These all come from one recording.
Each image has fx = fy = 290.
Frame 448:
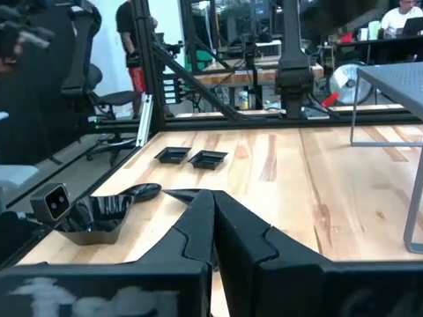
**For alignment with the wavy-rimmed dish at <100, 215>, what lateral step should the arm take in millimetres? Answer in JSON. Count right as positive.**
{"right_mm": -149}

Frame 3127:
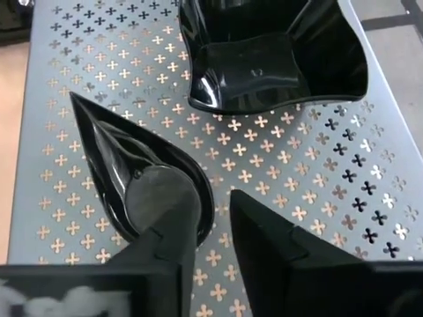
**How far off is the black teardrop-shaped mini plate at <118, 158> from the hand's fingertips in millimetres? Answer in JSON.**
{"estimate_mm": 56}

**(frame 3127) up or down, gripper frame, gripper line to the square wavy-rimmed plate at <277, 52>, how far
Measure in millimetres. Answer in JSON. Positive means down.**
{"down_mm": -55}

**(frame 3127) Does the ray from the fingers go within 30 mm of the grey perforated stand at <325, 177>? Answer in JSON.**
{"estimate": false}

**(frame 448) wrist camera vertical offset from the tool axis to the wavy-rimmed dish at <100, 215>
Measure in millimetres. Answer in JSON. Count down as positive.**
{"down_mm": 177}

